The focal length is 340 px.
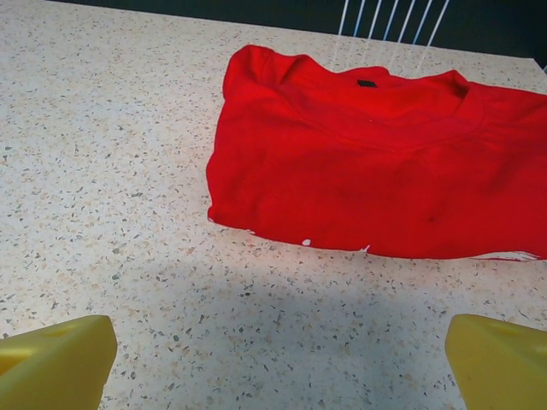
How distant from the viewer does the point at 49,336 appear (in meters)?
0.08

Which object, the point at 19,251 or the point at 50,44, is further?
the point at 50,44

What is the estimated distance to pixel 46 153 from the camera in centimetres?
24.1

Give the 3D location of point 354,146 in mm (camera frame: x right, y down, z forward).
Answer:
(53, -41, 222)

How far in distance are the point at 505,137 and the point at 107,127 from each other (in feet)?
0.98

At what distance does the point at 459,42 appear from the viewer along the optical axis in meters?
0.40

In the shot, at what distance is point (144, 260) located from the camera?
0.19 meters

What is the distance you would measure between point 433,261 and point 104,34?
0.39 m

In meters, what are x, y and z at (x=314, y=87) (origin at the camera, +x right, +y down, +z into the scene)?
(0.032, -0.096, 0.266)

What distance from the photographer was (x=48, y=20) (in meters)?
0.37

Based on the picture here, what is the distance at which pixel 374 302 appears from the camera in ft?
0.62

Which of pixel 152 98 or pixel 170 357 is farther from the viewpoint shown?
pixel 152 98

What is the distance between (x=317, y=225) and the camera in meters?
0.19

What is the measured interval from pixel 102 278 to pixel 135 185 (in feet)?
0.23

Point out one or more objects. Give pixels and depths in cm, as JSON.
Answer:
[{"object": "t-shirt", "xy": [376, 162], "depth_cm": 21.4}]

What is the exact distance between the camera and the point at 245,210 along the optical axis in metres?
0.18

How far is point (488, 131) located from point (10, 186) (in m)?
0.33

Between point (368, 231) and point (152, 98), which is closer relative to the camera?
point (368, 231)
